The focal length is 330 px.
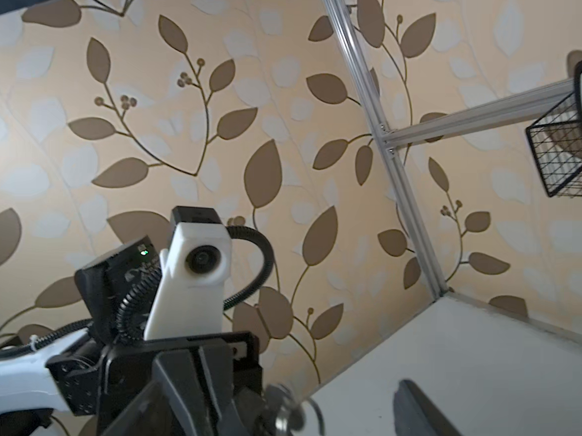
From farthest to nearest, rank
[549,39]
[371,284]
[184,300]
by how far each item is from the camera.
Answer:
1. [371,284]
2. [549,39]
3. [184,300]

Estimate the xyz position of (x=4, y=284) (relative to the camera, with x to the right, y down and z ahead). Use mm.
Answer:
(-555, 120, 635)

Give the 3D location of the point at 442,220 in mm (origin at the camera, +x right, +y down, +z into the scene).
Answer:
(378, 4, 847)

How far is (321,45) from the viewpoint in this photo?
0.84 metres

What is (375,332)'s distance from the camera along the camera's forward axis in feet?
3.03

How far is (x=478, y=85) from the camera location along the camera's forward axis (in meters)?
0.61

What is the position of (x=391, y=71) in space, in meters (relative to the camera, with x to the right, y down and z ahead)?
(0.236, -0.325, 0.787)

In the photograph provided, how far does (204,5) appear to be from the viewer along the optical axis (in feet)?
2.41

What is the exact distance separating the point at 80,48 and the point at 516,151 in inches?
33.60

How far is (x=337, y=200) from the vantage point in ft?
2.85

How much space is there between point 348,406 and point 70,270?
629mm

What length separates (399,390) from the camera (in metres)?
0.09

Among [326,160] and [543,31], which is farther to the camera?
[326,160]

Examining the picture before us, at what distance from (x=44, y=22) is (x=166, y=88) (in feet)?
0.81

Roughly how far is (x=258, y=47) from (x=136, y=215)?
1.502ft

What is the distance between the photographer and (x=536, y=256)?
0.66m

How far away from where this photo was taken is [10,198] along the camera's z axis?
630mm

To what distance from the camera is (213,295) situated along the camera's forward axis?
0.741 feet

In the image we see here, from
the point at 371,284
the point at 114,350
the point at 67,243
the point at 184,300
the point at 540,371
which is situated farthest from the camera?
the point at 371,284

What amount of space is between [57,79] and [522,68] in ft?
2.75

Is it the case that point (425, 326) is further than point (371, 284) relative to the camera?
No

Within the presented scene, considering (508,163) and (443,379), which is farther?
(443,379)

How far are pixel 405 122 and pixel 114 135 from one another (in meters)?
0.66
